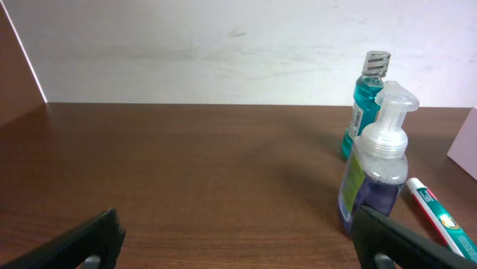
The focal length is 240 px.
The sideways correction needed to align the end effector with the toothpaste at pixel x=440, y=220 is 24.0 cm to the right.
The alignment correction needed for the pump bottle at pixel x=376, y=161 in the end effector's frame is 13.5 cm to the right and 5.5 cm down.
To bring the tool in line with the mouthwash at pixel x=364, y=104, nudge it right.
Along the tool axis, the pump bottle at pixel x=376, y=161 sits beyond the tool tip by 13.0 cm.
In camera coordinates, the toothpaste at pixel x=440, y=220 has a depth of 28.6 cm.
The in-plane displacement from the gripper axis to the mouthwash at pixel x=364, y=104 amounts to 18.7 cm to the right and 4.6 cm down.
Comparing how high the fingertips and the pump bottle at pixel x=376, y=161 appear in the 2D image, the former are lower.
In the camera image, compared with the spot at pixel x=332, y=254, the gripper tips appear higher.
